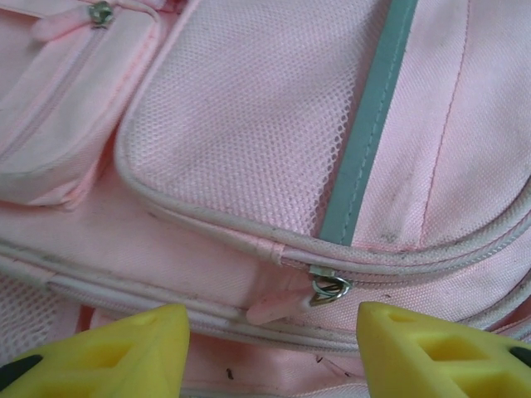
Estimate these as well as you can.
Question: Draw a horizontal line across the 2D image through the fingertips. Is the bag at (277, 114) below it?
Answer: No

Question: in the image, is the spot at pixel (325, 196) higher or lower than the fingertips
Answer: Higher

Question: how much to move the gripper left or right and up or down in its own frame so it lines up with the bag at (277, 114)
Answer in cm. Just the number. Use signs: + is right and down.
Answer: [0.1, -5.0]

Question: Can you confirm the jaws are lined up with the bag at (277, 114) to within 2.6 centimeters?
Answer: No

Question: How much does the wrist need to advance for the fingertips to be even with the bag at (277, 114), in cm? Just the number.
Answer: 4.4

